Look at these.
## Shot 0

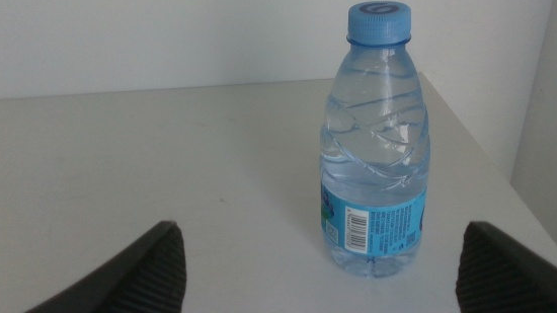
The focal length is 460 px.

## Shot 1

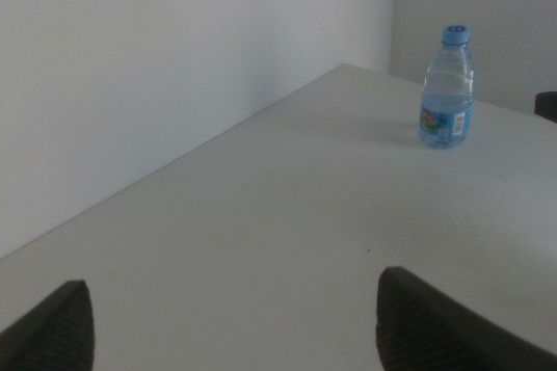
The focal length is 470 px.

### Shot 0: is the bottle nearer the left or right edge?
right

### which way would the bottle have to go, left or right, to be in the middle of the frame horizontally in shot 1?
left

